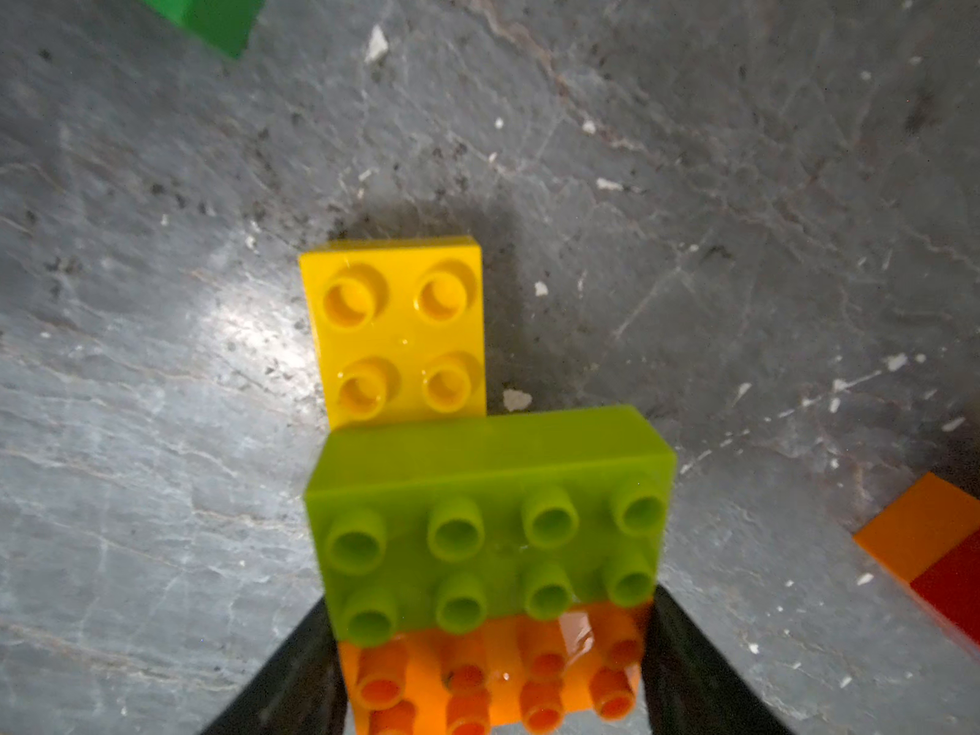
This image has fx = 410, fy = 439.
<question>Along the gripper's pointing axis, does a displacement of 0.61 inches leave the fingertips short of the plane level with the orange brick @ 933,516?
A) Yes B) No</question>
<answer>A</answer>
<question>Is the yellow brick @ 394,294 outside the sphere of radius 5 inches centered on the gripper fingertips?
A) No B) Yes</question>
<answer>A</answer>
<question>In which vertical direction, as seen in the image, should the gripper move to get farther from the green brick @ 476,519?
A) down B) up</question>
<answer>A</answer>
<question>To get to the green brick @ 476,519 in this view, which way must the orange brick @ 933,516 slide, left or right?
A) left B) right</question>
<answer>A</answer>
